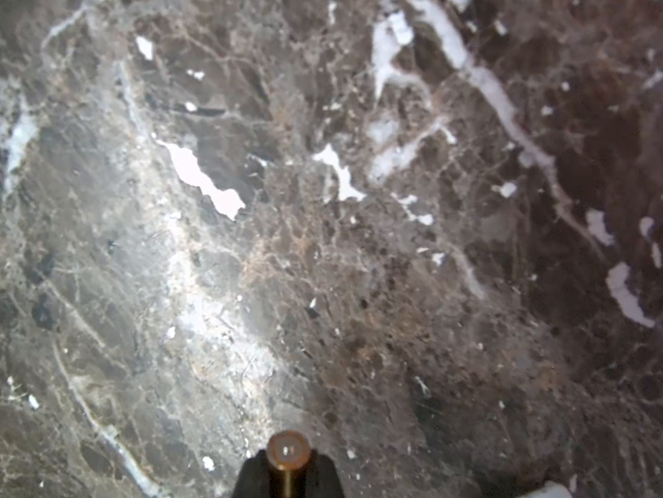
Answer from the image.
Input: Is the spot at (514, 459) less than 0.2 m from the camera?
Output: yes
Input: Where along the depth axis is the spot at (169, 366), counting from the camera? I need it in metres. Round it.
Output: 0.13 m
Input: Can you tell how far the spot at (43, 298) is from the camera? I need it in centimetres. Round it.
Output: 12 cm
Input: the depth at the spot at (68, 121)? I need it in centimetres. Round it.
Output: 12 cm
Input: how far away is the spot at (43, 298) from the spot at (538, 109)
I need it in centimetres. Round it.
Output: 17 cm
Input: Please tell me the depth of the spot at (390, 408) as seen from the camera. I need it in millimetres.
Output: 130 mm
